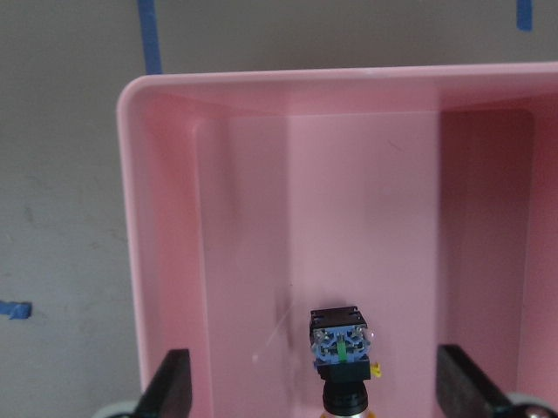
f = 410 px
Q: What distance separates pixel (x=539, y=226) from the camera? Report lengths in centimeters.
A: Looks like 26.3 centimeters.
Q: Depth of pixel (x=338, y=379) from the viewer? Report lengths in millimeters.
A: About 248 millimeters from the camera.
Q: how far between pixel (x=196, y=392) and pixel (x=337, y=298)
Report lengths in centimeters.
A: I get 11.0 centimeters.
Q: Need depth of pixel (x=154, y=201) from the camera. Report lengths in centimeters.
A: Depth: 18.8 centimeters.
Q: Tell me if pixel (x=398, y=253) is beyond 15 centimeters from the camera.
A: yes
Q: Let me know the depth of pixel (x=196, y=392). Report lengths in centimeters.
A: About 25.9 centimeters from the camera.
